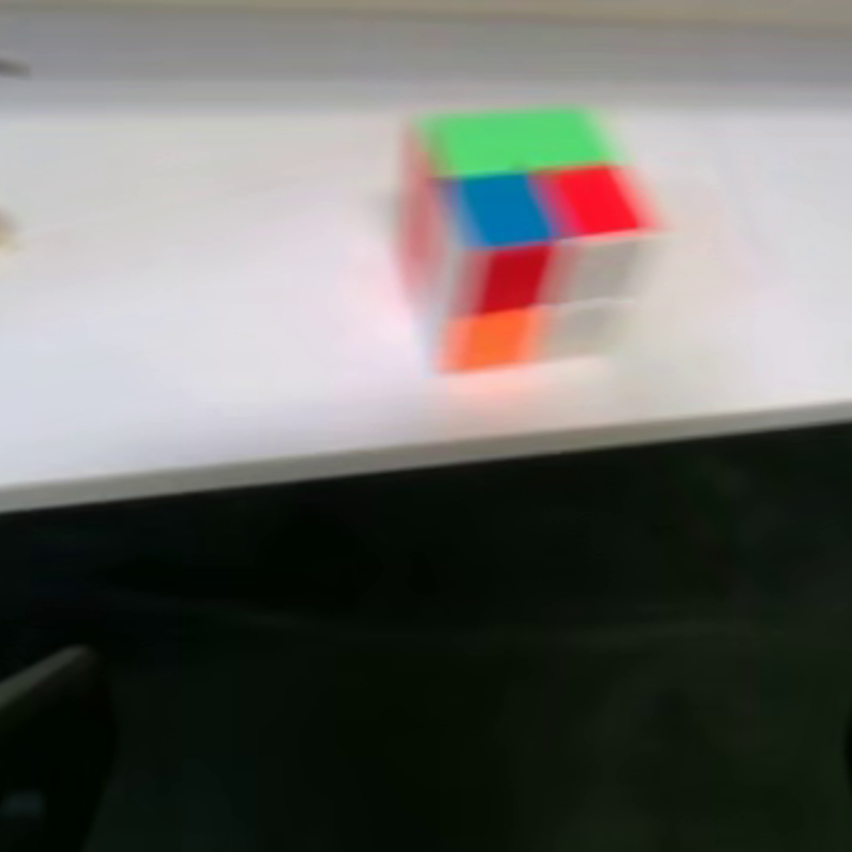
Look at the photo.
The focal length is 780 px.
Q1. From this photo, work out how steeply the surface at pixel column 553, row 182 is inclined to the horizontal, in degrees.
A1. 0 deg

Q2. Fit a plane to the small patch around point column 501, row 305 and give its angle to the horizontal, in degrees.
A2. 89 deg

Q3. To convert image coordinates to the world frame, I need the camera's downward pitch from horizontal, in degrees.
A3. 57 deg

